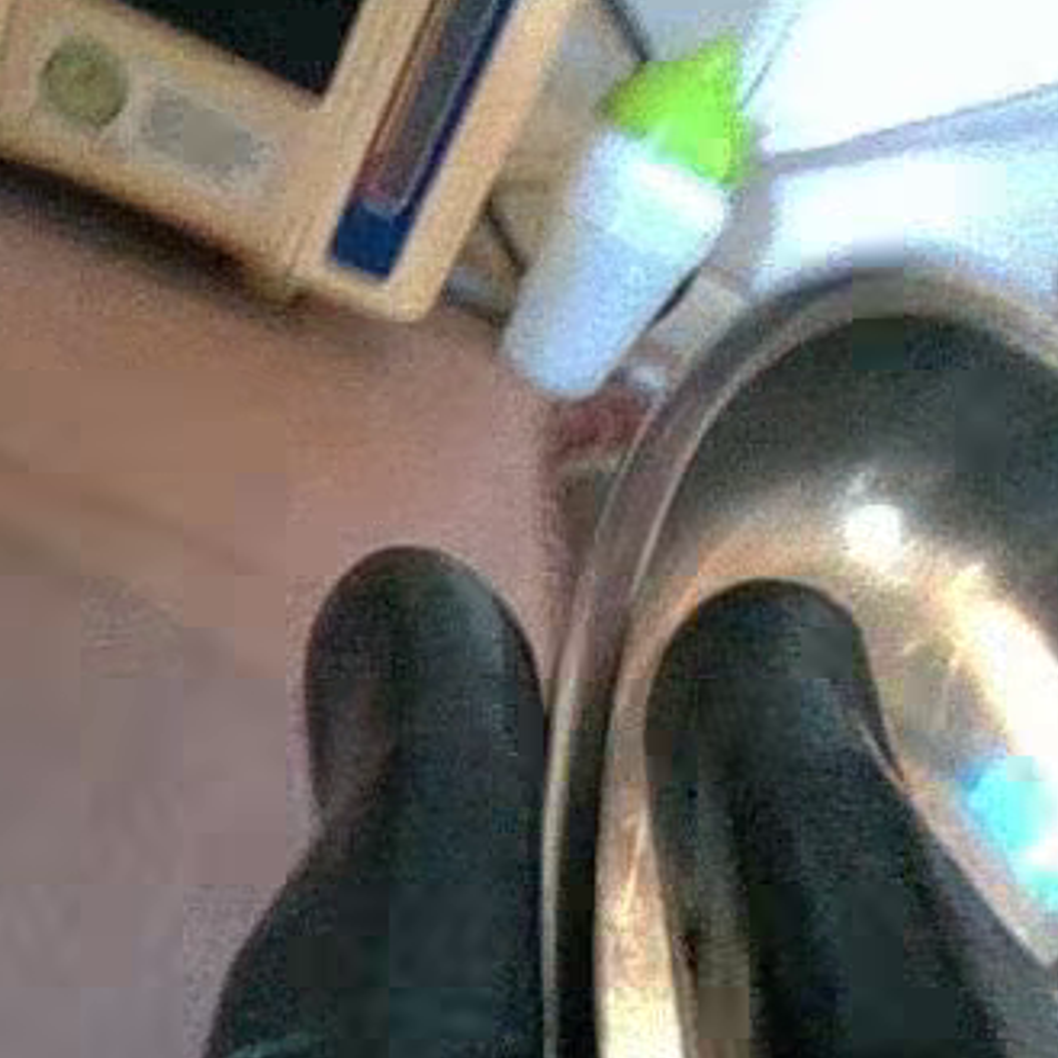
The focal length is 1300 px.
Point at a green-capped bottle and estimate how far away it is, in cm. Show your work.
Position in the image: (628, 217)
Opposite edges: (559, 393), (720, 39)
Span in the image = sqrt((720 - 559)^2 + (393 - 39)^2) = 389 px
Real span ≈ 11.7 cm
Depth = focal length * real span / span in the image = 1300 * 11.7 / 389 = 39.1 cm
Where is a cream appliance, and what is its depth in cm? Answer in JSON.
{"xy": [204, 14], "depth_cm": 30.0}
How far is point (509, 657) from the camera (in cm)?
9.4
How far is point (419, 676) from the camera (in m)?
0.090
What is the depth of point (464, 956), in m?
0.063
